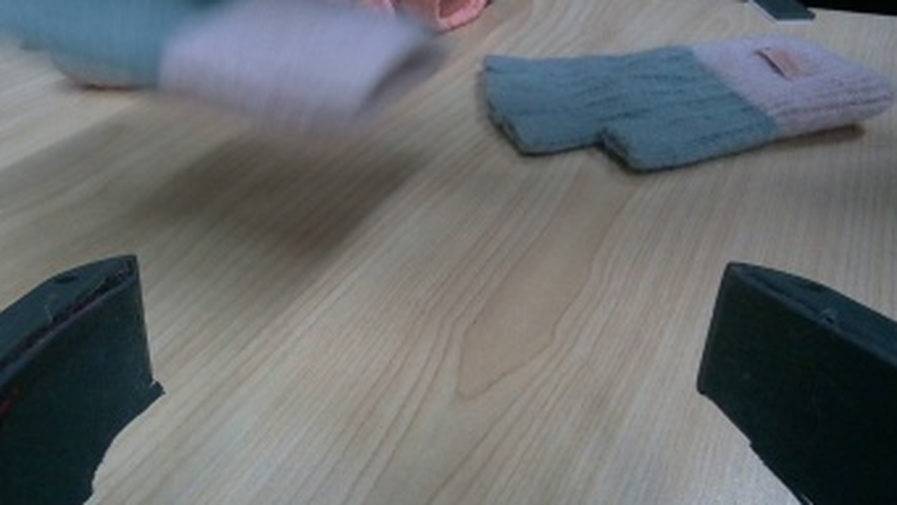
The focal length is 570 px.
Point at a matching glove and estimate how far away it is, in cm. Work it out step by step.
Pixel: (679, 106)
Edges: (492, 118), (893, 91)
Apparent size = sqrt((893 - 492)^2 + (118 - 91)^2) = 402 px
Real size: about 16.8 cm
Depth = focal length * real size / apparent size = 570 * 16.8 / 402 = 23.8 cm
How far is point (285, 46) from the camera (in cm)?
15.7
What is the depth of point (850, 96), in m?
0.241
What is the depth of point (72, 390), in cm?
7.2
